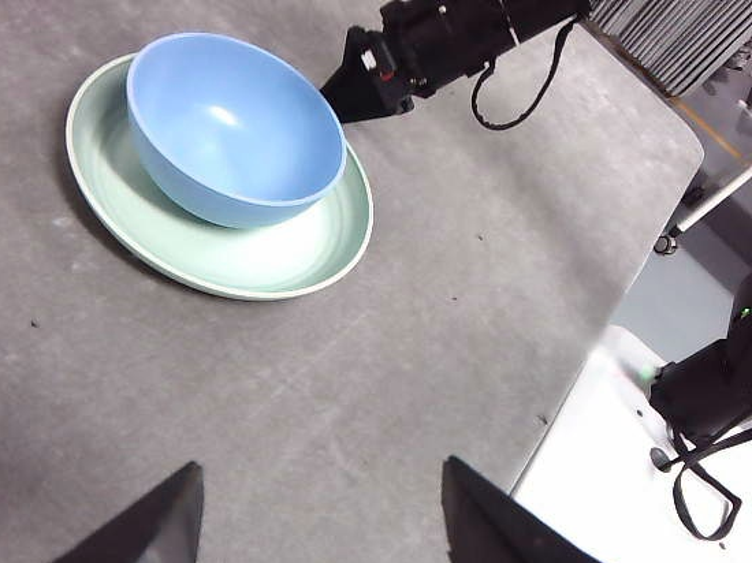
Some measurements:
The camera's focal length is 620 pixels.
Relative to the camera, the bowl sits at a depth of 44.0 centimetres.
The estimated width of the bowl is 13.7 centimetres.
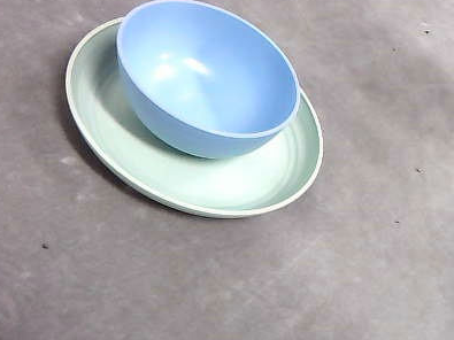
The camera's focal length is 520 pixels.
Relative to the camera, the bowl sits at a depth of 44.4 centimetres.
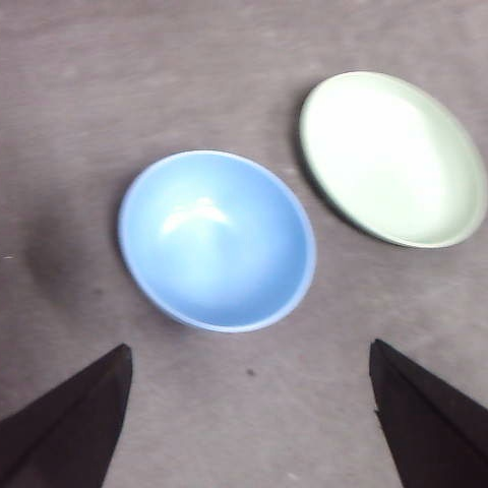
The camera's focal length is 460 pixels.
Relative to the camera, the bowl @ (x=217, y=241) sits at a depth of 37.1 centimetres.
